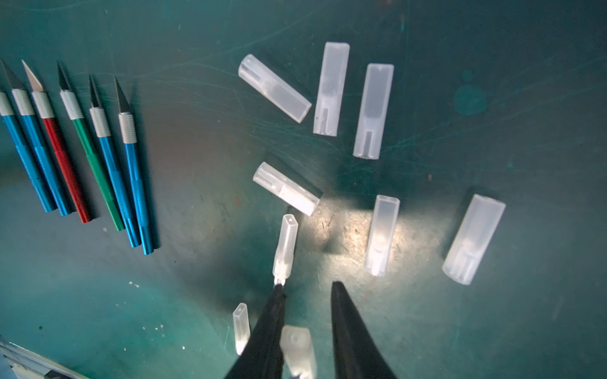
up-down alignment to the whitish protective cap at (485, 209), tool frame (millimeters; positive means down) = -31
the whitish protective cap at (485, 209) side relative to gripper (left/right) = right
